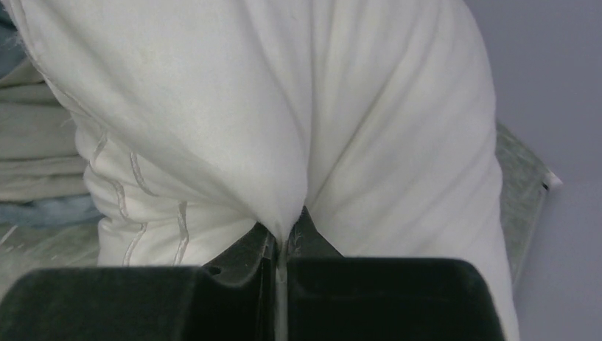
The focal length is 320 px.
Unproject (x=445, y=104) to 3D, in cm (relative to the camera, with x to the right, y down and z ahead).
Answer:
(8.5, -3.9, 18.6)

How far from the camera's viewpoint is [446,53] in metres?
0.191

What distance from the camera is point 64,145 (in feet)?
0.970

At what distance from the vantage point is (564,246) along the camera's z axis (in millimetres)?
525

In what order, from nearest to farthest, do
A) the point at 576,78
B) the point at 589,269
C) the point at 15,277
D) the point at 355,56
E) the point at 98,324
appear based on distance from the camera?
the point at 98,324
the point at 355,56
the point at 15,277
the point at 576,78
the point at 589,269

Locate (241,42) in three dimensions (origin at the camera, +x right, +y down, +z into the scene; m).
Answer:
(-0.024, -0.051, 0.128)

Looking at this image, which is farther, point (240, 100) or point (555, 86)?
point (555, 86)

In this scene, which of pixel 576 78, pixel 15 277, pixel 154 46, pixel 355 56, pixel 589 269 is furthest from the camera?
pixel 589 269

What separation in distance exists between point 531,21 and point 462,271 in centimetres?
49.0

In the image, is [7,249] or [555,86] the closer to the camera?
[7,249]

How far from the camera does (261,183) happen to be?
118 millimetres

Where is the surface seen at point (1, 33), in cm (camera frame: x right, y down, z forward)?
(-27.0, -12.3, 28.7)

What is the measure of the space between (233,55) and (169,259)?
9.9cm

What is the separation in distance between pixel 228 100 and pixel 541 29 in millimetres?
452

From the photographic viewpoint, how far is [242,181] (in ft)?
0.382

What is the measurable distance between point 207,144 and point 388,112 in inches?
4.19

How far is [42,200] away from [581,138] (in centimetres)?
70.5

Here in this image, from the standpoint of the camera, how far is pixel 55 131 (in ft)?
0.971

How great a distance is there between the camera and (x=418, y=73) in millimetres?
183

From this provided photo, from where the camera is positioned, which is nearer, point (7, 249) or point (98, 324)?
point (98, 324)

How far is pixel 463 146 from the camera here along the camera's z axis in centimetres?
18.9

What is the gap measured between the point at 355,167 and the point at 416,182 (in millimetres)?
37

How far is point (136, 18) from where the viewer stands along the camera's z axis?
0.115 meters
